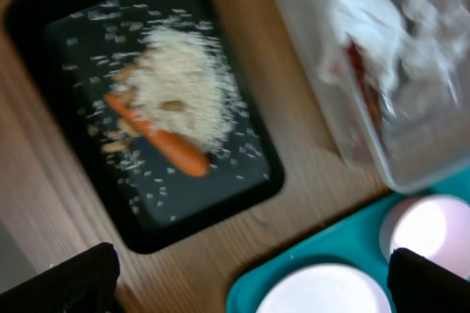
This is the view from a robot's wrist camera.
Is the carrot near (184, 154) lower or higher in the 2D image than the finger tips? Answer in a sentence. In the 2D image, the carrot near (184, 154) appears higher than the finger tips.
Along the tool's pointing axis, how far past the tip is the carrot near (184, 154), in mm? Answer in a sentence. That'd be 203 mm.
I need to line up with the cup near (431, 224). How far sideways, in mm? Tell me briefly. Roughly 232 mm to the right for the cup near (431, 224).
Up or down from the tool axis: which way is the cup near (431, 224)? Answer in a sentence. To aim directly at the cup near (431, 224), the end effector must shift, in its own frame, down.
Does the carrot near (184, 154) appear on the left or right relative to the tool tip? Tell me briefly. Easy: left.
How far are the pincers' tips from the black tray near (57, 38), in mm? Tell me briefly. 326 mm from the fingertips.
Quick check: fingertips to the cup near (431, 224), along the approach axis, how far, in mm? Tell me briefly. Still 223 mm.
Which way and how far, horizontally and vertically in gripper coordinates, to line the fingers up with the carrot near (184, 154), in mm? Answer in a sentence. To line the gripper up with the carrot near (184, 154) in its own frame, it should move 74 mm to the left and 58 mm down.
